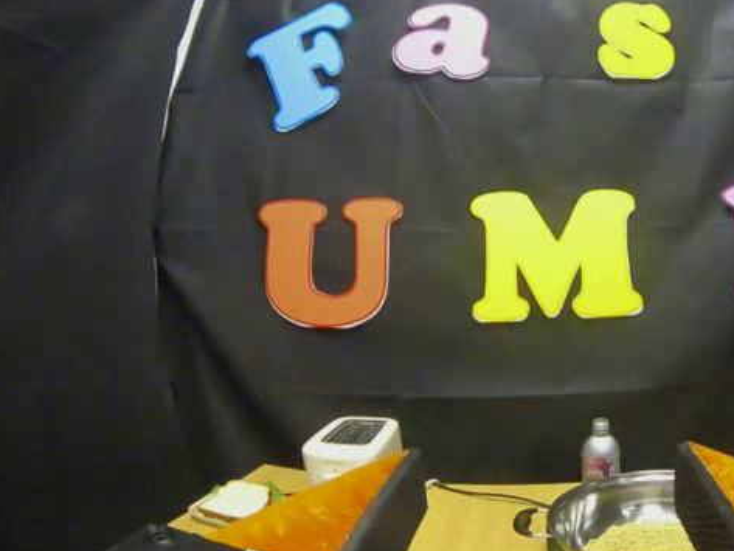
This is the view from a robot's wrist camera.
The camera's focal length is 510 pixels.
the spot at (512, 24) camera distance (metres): 1.009
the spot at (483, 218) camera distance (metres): 0.984
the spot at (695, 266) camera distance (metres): 0.842
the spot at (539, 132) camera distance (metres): 0.970
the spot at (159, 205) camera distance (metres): 1.141
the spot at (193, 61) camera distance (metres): 1.180
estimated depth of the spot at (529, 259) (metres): 0.955
